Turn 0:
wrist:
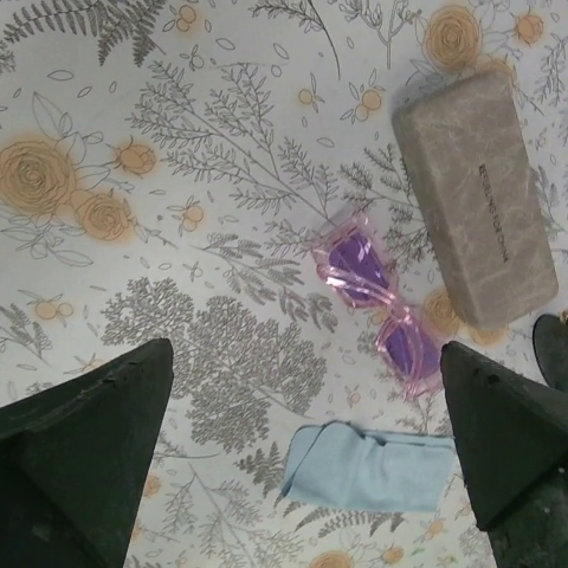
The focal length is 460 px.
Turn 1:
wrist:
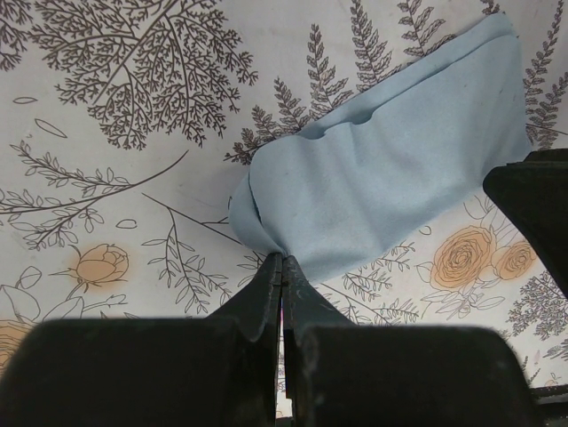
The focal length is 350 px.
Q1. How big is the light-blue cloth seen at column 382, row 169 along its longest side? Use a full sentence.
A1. The actual length of the light-blue cloth seen at column 382, row 169 is close to 0.136 m.

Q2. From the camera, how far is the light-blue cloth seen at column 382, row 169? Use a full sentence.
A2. The light-blue cloth seen at column 382, row 169 lies at roughly 0.144 m from the camera.

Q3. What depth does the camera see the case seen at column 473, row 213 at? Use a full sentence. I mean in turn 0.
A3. The range from the camera to the case seen at column 473, row 213 is 0.288 m.

